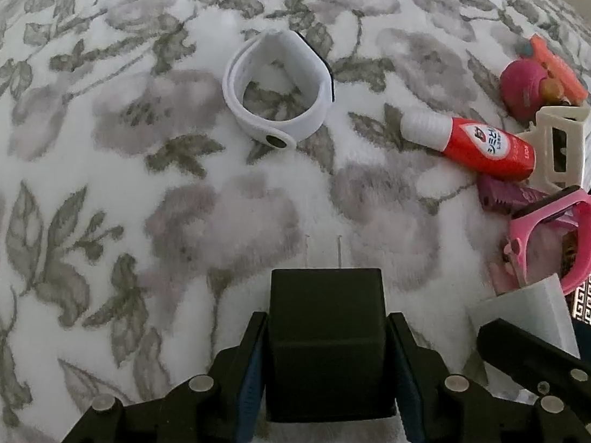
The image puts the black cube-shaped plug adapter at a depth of 9.7 cm.
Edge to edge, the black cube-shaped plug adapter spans 3.9 cm.
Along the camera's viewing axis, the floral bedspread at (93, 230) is 12.1 cm out.
